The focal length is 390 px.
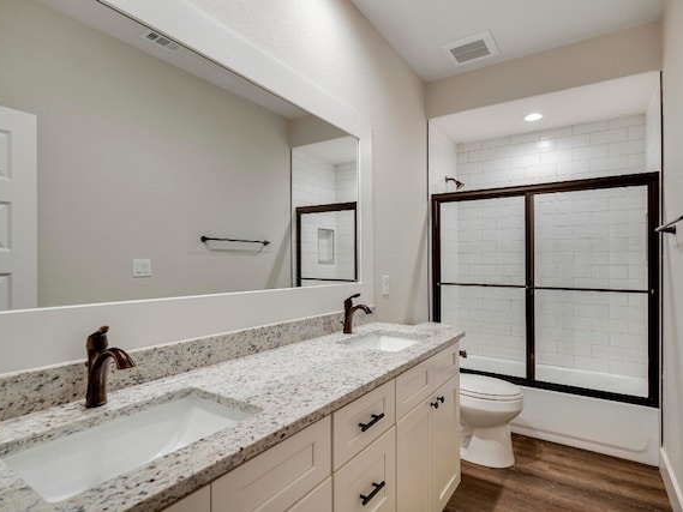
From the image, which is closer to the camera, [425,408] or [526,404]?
[425,408]

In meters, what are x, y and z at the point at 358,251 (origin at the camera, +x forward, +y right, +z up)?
(2.19, 0.10, 0.03)

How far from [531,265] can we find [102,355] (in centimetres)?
277

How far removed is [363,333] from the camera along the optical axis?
1.94 meters

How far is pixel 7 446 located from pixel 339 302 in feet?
4.62

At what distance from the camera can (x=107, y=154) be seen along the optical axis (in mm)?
1120

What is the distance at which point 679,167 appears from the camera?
186cm

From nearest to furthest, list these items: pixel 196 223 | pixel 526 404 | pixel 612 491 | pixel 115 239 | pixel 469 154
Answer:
1. pixel 115 239
2. pixel 196 223
3. pixel 612 491
4. pixel 526 404
5. pixel 469 154

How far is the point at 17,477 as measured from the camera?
65 centimetres

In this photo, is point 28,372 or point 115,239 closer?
point 28,372

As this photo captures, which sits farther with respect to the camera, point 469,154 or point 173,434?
point 469,154

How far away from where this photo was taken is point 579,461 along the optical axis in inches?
94.7

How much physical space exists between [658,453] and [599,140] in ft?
7.62

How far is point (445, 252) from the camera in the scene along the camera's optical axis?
3.39 meters

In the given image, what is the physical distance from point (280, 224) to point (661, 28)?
2.53 m

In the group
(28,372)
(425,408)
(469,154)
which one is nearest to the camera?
(28,372)

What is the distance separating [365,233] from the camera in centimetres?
223

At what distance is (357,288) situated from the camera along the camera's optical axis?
2155mm

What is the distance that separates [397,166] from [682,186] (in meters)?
1.51

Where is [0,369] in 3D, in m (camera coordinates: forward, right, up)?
(0.90, -0.78, -0.26)

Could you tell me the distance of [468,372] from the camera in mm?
3089

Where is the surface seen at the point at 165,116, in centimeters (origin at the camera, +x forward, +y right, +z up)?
(127, -57, 45)

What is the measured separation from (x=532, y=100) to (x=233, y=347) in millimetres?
2597
